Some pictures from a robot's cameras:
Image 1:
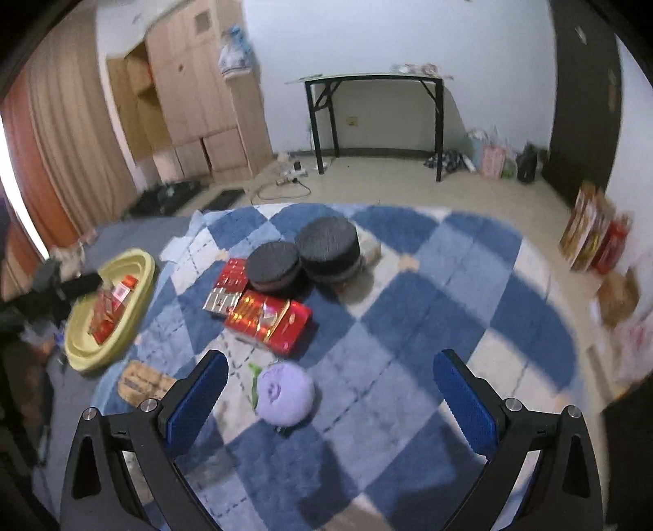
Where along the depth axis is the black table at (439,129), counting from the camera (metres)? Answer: approximately 1.28 metres
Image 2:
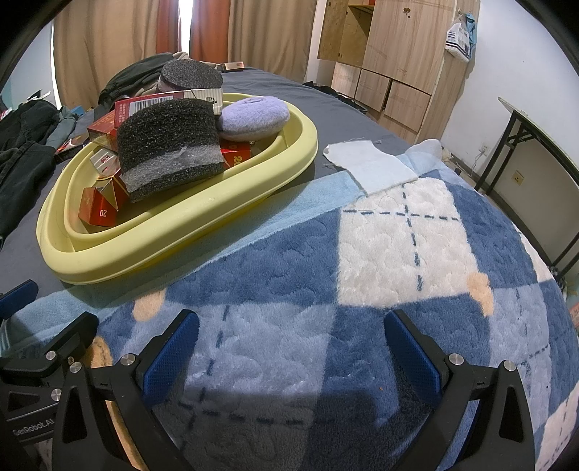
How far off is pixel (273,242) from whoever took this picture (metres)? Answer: approximately 0.18 metres
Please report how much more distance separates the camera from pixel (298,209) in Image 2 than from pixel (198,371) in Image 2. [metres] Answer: approximately 0.09 metres
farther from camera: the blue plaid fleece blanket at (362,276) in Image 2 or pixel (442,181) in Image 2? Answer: pixel (442,181) in Image 2
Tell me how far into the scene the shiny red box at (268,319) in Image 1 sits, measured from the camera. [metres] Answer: approximately 0.30 metres
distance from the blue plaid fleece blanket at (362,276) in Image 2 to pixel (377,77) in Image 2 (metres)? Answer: approximately 1.95 metres
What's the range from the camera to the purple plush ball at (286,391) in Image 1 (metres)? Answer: approximately 0.22 metres
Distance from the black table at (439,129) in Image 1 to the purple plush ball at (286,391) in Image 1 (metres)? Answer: approximately 1.67 metres
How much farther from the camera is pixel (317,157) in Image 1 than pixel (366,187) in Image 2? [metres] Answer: 1.51 metres
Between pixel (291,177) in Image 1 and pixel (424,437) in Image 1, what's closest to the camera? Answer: pixel (424,437) in Image 1
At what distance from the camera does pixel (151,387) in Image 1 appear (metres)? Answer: approximately 0.30 metres
